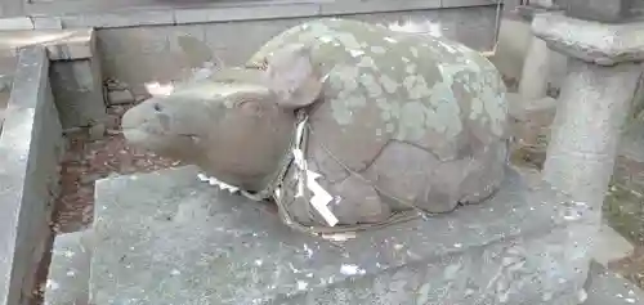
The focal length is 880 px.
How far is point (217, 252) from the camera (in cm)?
265.7
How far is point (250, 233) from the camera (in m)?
2.714
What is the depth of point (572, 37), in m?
3.203
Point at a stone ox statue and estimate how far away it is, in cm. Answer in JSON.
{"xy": [341, 125], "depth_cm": 261.0}
